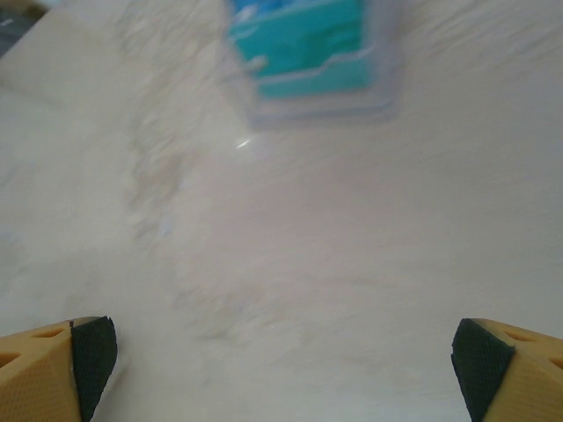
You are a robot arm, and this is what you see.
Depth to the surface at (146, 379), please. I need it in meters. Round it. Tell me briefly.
The estimated depth of the surface at (146, 379) from the camera is 0.28 m.

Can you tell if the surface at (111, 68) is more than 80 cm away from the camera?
No

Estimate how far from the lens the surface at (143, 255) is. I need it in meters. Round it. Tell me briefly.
The distance from the camera to the surface at (143, 255) is 0.31 m.

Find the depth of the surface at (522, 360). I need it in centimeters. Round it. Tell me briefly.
From the viewpoint of this photo, the surface at (522, 360) is 7 cm away.

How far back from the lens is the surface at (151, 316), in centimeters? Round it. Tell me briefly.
From the viewpoint of this photo, the surface at (151, 316) is 29 cm away.

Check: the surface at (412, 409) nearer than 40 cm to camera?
Yes

